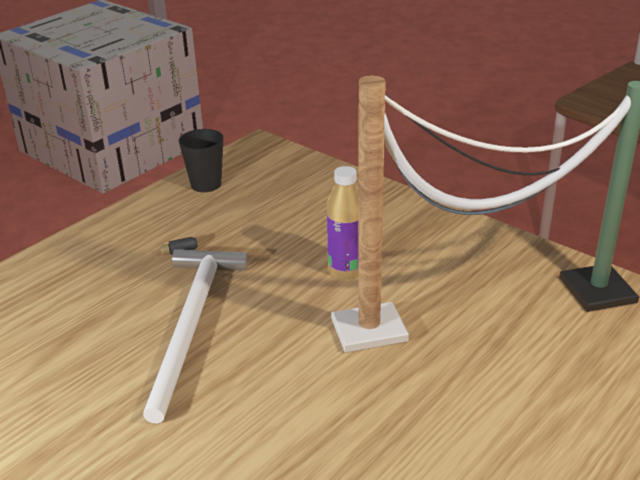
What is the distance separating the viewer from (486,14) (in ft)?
13.776

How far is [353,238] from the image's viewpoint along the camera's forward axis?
1220mm

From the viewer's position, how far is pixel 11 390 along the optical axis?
108.1 cm

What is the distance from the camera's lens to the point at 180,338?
1.118m

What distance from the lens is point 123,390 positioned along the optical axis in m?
1.077

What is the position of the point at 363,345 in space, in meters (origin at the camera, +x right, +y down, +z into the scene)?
(0.057, 0.138, 1.124)

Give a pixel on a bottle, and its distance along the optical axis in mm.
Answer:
[343,225], 1205 mm

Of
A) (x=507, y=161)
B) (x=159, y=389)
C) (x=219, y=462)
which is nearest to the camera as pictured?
(x=219, y=462)

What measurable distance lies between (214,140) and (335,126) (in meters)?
1.788

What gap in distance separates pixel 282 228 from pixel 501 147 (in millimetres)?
442

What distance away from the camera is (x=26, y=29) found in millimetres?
2914

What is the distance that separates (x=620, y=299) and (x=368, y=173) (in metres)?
0.427

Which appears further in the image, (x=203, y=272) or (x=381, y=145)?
(x=203, y=272)

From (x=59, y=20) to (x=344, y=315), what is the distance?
2215 mm

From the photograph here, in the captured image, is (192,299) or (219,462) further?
(192,299)

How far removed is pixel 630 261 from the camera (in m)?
2.473

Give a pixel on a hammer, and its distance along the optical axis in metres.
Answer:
[188,320], 1.149 metres

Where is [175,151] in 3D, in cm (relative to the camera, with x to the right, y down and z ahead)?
(-51.0, -31.3, 304.3)

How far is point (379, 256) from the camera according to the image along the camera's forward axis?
1.081 m
